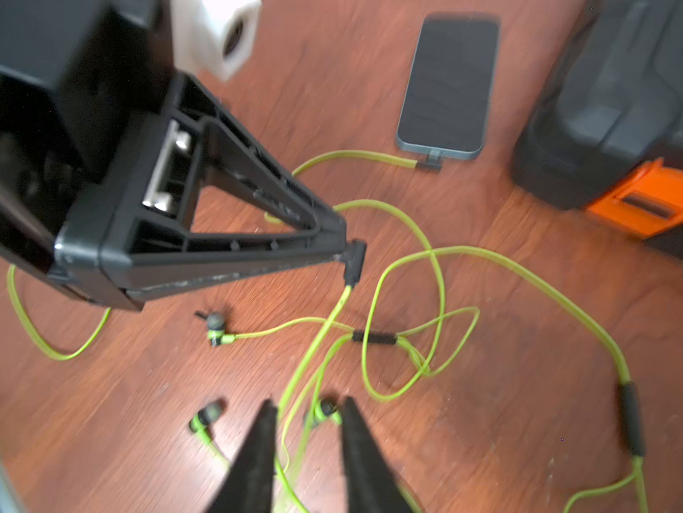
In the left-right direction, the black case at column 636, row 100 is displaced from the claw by 0.170 m right.
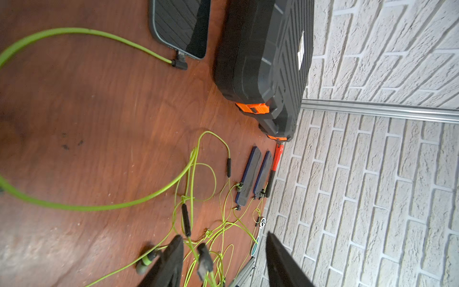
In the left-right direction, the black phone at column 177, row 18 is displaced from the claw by 0.047 m left.
